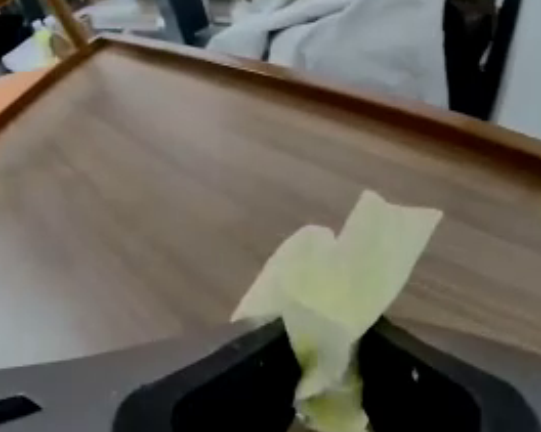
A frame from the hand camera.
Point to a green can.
I can't find the green can in this picture.
